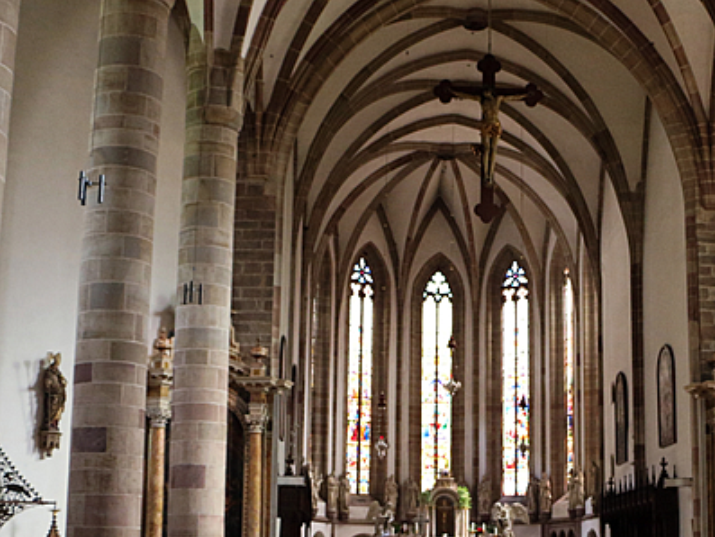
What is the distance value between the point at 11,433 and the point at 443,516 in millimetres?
15862

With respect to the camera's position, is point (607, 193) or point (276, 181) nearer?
point (276, 181)

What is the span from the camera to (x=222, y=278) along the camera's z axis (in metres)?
17.8

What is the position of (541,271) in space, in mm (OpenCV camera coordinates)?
(5586, 79, 37532)

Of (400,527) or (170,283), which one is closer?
(170,283)

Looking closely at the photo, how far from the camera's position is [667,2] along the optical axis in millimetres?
21861

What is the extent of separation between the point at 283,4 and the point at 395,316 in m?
19.9

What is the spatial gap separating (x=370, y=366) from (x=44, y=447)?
1924 cm

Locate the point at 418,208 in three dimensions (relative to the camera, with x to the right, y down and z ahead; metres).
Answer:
(1.88, -1.83, 37.96)

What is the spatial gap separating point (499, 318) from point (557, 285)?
2.69 metres

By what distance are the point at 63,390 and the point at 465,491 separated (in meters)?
15.0

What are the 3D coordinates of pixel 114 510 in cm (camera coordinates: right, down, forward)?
(-230, 233, 1233)

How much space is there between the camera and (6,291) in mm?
19634

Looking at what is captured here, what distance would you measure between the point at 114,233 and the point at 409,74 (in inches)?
655

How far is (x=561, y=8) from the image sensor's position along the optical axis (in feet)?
78.5

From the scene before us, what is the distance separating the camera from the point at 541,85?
27.9 metres

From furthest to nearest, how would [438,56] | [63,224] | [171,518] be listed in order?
[438,56] > [63,224] > [171,518]

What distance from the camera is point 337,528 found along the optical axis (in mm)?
33754

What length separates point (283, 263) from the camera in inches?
1050

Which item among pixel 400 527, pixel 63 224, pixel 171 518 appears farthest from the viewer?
pixel 400 527

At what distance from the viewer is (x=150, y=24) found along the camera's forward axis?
13635 mm

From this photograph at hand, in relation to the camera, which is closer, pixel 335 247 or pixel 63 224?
pixel 63 224

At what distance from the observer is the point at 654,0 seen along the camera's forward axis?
21.8 metres
